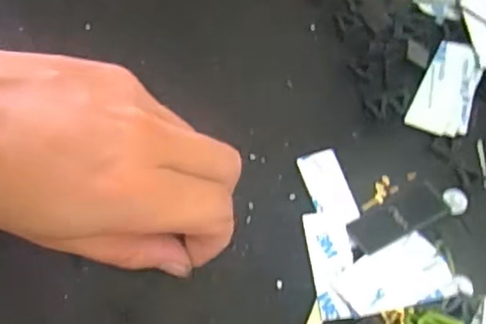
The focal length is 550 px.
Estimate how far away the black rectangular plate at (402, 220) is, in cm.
26.7
